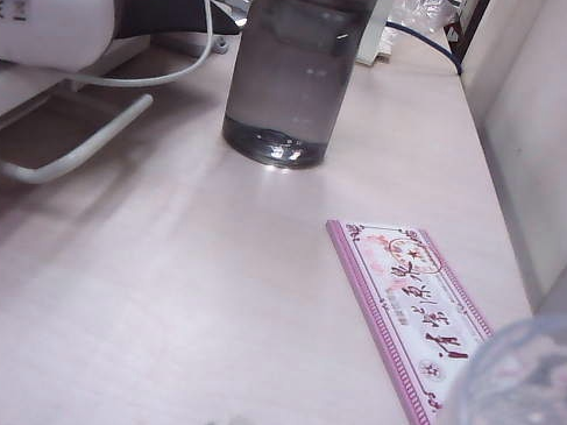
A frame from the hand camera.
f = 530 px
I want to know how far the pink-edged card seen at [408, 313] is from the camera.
23.7 centimeters

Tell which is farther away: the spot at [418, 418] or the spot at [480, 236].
the spot at [480, 236]

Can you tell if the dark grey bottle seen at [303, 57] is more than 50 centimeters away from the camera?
no

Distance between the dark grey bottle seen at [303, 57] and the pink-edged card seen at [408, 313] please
15.0 centimeters

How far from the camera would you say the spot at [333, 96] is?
31.9 centimeters

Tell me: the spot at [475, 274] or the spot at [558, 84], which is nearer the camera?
the spot at [475, 274]

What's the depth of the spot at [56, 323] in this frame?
18.4 centimeters

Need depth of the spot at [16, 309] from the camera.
18.4 centimeters

